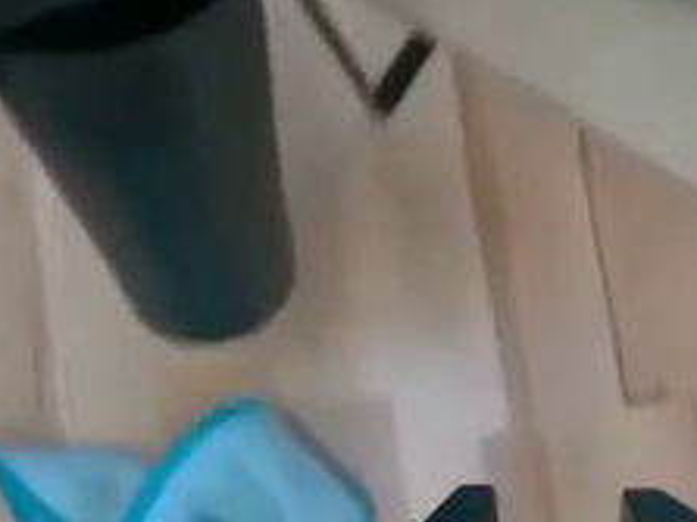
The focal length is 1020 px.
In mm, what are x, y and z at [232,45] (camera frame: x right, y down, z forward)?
(-28, -54, 271)

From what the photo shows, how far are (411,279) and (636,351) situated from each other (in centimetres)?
9.1

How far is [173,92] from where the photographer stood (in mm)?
267

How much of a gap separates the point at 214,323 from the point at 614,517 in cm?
16.3

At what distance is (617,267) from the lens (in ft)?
1.257

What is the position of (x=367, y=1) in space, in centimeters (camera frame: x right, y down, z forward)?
(0.6, -6.4, 26.4)

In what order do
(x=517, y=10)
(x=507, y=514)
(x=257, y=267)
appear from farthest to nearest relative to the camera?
(x=507, y=514) > (x=257, y=267) > (x=517, y=10)

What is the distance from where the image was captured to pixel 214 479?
36.9cm

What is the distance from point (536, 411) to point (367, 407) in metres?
0.066

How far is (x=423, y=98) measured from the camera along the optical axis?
1.349 feet

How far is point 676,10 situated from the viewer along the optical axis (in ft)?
0.803

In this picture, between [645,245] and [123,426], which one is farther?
[123,426]

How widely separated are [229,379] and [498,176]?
0.133 meters

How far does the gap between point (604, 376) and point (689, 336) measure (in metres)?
0.035

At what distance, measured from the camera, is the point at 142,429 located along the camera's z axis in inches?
16.39

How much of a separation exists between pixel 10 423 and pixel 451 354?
0.182 meters

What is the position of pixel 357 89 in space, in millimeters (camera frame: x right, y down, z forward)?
(5, -68, 418)

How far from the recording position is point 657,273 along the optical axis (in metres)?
0.379

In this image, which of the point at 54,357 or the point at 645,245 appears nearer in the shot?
the point at 645,245

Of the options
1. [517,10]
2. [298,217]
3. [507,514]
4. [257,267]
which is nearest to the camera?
[517,10]

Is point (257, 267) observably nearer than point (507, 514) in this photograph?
Yes

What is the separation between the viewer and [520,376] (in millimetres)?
385

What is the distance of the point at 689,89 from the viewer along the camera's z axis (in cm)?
24.1
